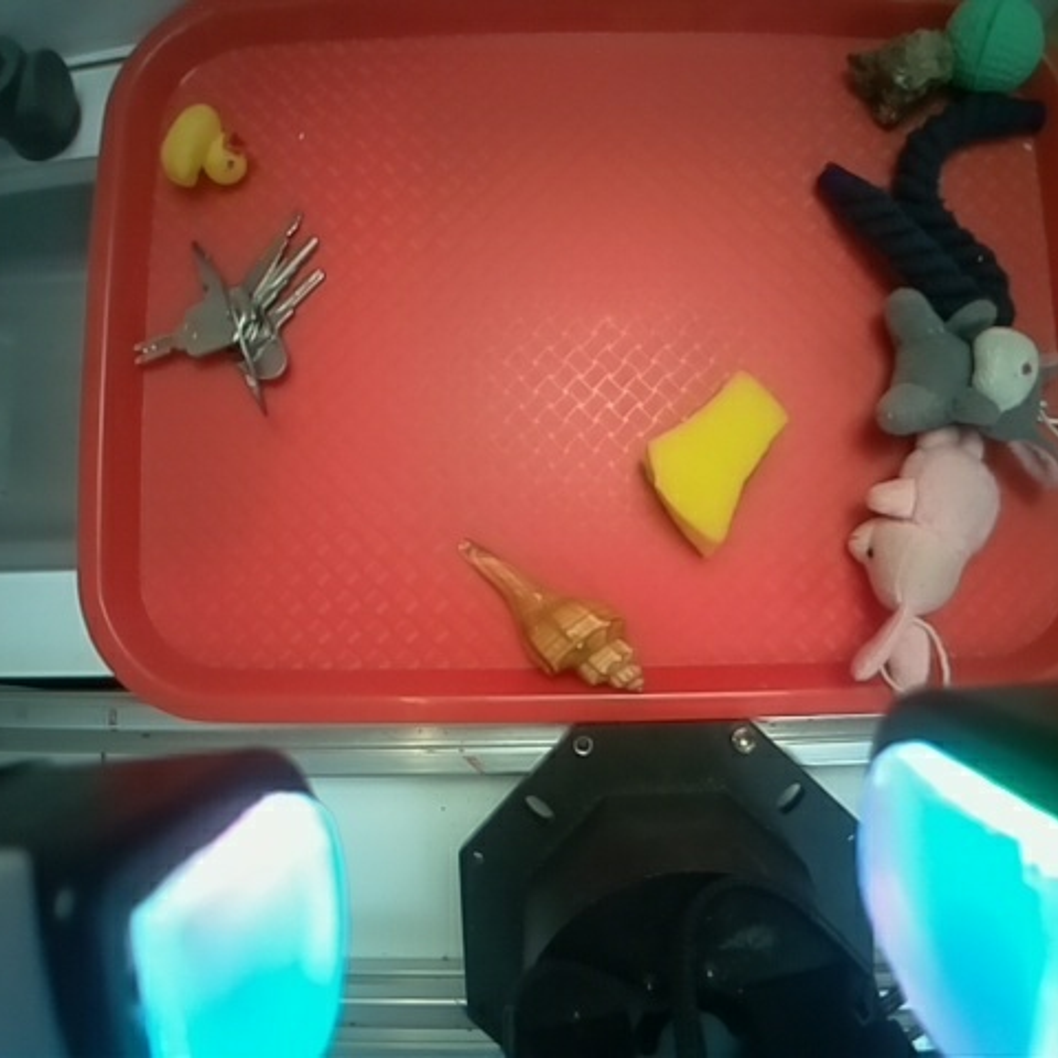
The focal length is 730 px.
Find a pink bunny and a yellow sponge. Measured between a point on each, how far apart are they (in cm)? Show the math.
Pink bunny: at (929, 532), depth ~ 26.7 cm
Yellow sponge: at (715, 459), depth ~ 27.6 cm
Offset across the image ~ 8.3 cm
Depth offset = 27.6 - 26.7 = 0.9 cm
Straight-line distance = sqrt(offset across the image**2 + depth offset**2) = sqrt(8.3**2 + 0.9**2) = 8.3 cm
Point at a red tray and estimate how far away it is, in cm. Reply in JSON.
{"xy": [106, 441], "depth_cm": 26.9}
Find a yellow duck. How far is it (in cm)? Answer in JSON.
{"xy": [203, 153], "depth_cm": 28.0}
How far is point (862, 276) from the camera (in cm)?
29.1
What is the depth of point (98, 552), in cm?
26.6
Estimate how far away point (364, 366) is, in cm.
28.5
